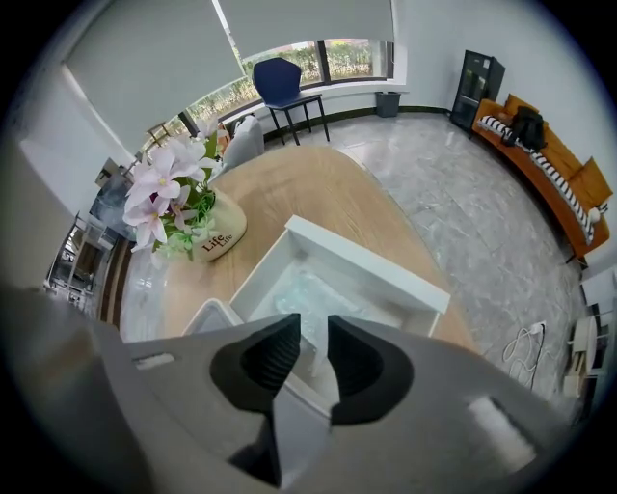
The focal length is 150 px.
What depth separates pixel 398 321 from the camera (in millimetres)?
142

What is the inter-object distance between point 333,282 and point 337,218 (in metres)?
0.109

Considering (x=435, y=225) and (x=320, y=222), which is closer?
(x=320, y=222)

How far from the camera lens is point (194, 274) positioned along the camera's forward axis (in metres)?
0.246

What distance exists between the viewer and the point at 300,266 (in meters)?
0.198

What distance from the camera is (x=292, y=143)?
1.364 meters

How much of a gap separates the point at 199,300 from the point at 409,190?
1.101 metres

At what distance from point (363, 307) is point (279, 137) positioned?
193.3 centimetres

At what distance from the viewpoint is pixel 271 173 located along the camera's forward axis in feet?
1.109

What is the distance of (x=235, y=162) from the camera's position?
2.849 ft

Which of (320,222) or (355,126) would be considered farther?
(355,126)

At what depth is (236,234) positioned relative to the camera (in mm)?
245

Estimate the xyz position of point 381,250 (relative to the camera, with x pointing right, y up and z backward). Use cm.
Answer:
(10.1, -1.0, -19.7)

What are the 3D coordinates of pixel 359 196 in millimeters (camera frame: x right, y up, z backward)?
(87, 86, -252)

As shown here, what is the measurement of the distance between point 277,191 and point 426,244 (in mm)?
750

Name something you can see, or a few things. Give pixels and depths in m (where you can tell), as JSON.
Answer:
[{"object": "flowers", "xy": [169, 194]}, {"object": "open box", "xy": [371, 265]}, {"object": "table", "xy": [290, 184], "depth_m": 0.302}]

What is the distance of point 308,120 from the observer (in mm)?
1371

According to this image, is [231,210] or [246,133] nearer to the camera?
[231,210]
